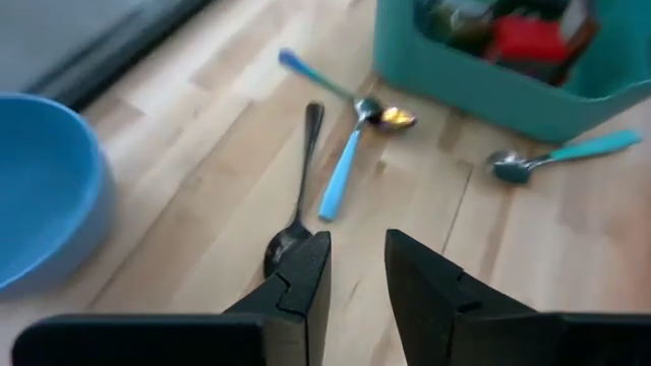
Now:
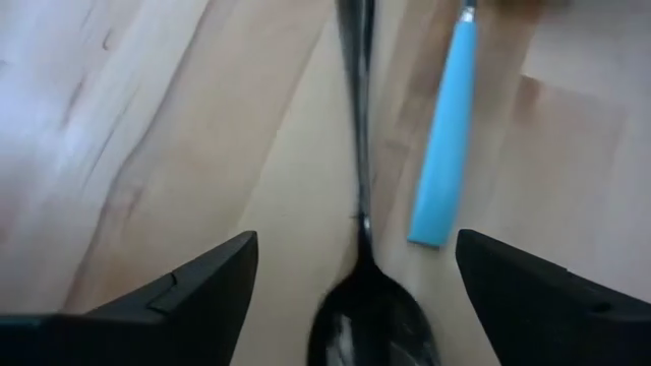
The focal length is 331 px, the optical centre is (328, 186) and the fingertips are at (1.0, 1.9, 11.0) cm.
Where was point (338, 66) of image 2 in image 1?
[301, 143]
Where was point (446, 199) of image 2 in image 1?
[336, 200]
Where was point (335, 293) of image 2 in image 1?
[281, 232]
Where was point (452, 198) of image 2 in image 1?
[339, 201]
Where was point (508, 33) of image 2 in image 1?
[375, 142]
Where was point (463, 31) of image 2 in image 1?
[354, 137]
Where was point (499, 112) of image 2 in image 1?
[367, 172]
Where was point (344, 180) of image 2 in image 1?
[294, 188]
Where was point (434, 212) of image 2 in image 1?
[331, 205]
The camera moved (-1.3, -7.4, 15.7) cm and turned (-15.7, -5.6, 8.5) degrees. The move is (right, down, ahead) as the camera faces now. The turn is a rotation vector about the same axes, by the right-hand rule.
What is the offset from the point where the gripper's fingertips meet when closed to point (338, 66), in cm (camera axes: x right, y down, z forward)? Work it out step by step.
In image 1: (301, 143)
Lens distortion: small
Without the rotation = (301, 143) rotated by (15.7, 5.6, -8.5) degrees = (319, 48)
Shift in x = 319 - 338 = -19 px
Pixels from centre = 319 - 328 = -9 px
Depth = (focal length · move right - pixels from centre · move ahead) / shift = (331 · (-1.3) - (-9) · 15.7) / (-19) = (-430.3 - (-141.3)) / (-19) = -289 / (-19) = 15.2 cm
Right of the camera = (x - centre x) · depth / focal length = (338 - 328) · 15.2 / 331 = 0.5 cm
Down from the camera = (y - centre y) · depth / focal length = (66 - 186) · 15.2 / 331 = -5.5 cm
From the fingertips = (right, down, depth) - fingertips = (0.5, -5.5, 15.2) - (1.0, 1.9, 11.0) = (-0.5, -7.4, 4.2) cm
Would the fingertips close on that exact spot? no
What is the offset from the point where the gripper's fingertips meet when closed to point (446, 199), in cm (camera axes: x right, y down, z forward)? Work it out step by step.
In image 1: (336, 200)
Lens distortion: small
Without the rotation = (336, 200) rotated by (15.7, 5.6, -8.5) degrees = (364, 104)
Shift in y = 104 - 199 = -95 px
Pixels from centre = 104 - 186 = -82 px
Depth = (focal length · move down - pixels from centre · move ahead) / shift = (331 · (-7.4) - (-82) · 15.7) / (-95) = (-2449.4 - (-1287.4)) / (-95) = -1162 / (-95) = 12.2 cm
Right of the camera = (x - centre x) · depth / focal length = (446 - 328) · 12.2 / 331 = 4.3 cm
Down from the camera = (y - centre y) · depth / focal length = (199 - 186) · 12.2 / 331 = 0.5 cm
From the fingertips = (right, down, depth) - fingertips = (4.3, 0.5, 12.2) - (1.0, 1.9, 11.0) = (3.3, -1.4, 1.2) cm
Would the fingertips close on that exact spot? no
